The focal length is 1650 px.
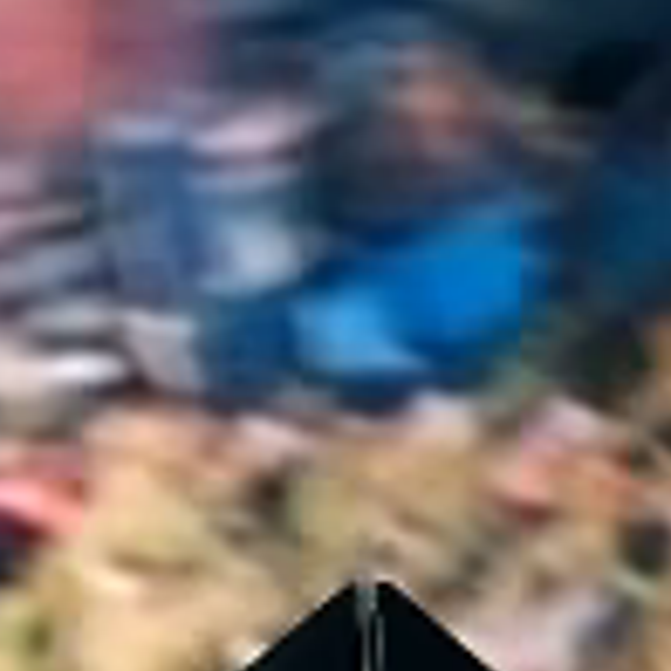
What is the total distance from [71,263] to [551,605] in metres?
0.166

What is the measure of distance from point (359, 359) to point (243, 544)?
0.051 m

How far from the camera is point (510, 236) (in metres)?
0.407

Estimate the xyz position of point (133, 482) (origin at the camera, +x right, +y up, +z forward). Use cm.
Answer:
(-4.3, -3.2, 35.3)

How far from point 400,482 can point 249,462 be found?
4.4cm

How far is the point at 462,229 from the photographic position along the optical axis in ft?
1.306

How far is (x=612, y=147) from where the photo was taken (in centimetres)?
42.4

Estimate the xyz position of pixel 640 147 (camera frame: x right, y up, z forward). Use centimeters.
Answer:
(8.0, 4.9, 43.0)

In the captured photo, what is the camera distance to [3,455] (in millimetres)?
335

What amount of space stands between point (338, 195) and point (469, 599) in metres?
0.110

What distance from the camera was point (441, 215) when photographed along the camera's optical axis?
0.394 m

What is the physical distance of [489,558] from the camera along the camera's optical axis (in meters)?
0.414

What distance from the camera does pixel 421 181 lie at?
0.389 metres

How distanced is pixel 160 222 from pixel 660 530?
179 mm

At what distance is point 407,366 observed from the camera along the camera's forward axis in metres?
0.393

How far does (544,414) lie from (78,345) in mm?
133

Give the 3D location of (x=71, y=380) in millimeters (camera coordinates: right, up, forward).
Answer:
(-55, -9, 342)

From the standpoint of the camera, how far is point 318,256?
374 mm
